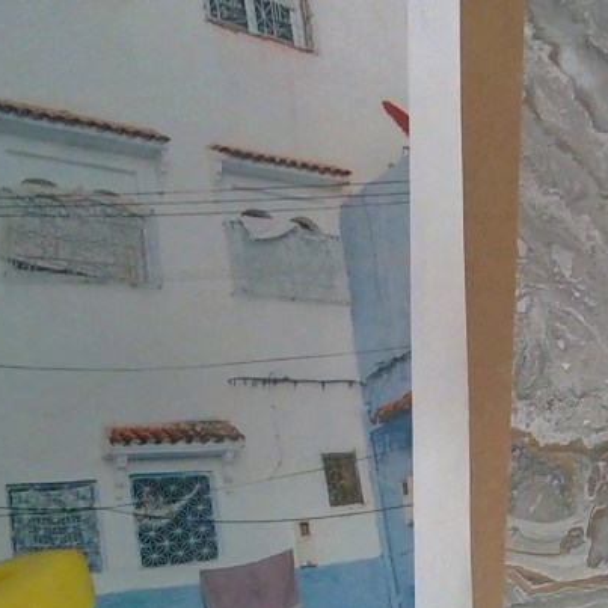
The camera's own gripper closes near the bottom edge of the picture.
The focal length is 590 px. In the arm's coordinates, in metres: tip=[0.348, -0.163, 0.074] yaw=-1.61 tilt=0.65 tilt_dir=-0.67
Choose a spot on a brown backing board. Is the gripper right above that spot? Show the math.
Brown backing board: pixel (495, 304)
Spot straight below the gripper: (290, 522)
Offset right in the image ≈ 0.059 m
Offset up in the image ≈ 0.056 m
Image right, in the arm's axes = (cos(yaw), sin(yaw)) = (cos(-1.61), sin(-1.61)) = (-0.039, -0.999)
Image up, in the arm's axes = (-sin(yaw), cos(yaw)) = (0.999, -0.039)
Move = offset right · image right + offset up · image up = 0.059 · (-0.039, -0.999) + 0.056 · (0.999, -0.039) = (0.054, -0.061) m
Target = tip + move = (0.348, -0.163) + (0.054, -0.061) = (0.402, -0.224) m
Distance to move = √(0.054² + (-0.061)²) = 0.081 m
Lined up (within 0.02 m)? 0.081 ≥ 0.02, so no
